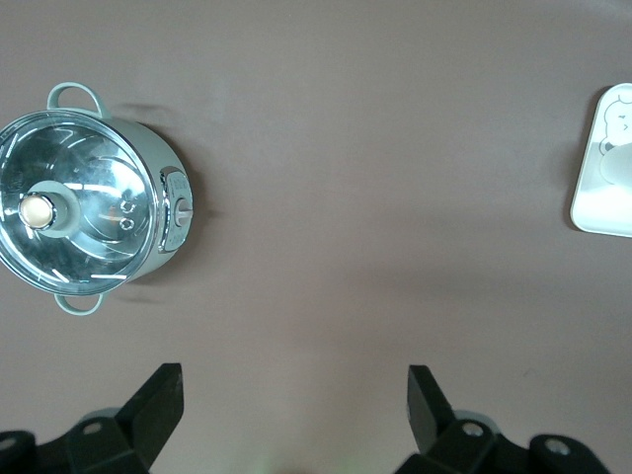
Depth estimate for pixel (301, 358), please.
26.1 in
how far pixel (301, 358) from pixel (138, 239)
13.0 in
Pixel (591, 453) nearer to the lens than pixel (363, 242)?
yes
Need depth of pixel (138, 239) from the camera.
21.7 in
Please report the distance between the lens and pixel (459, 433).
4.0 in
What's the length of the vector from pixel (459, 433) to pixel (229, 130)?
22.5 in
